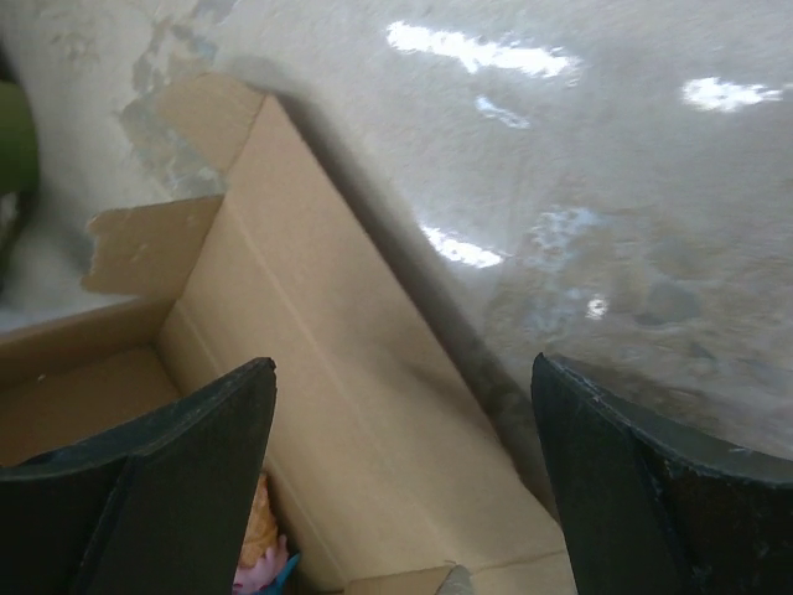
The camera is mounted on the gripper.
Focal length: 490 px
### Which is closer to the manipulator's fingertips, the box at (400,492) or the small toy ice-cream cone at (263,529)?
the box

